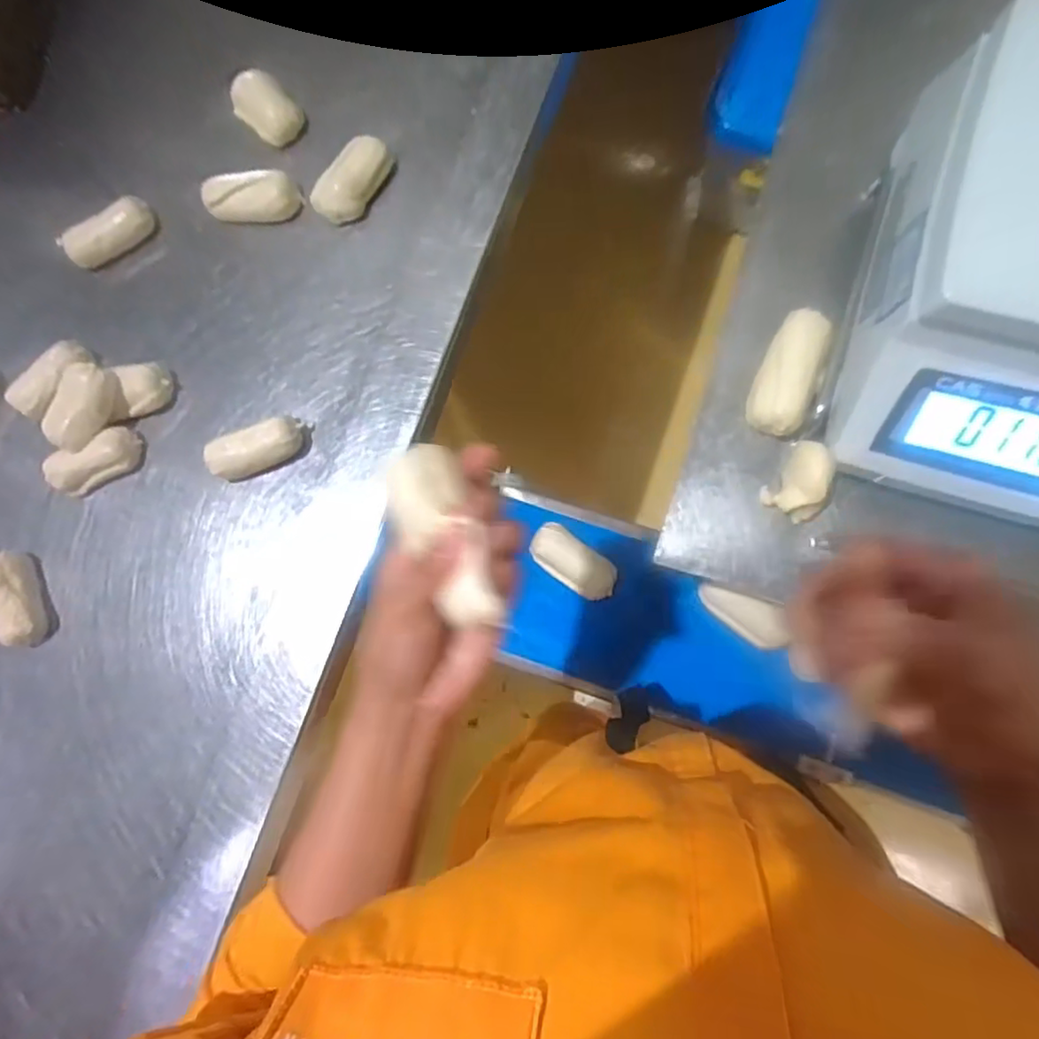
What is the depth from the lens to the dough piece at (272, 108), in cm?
62.8
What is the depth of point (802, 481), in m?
0.407
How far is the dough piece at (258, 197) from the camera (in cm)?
61.5
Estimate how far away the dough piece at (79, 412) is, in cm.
57.3
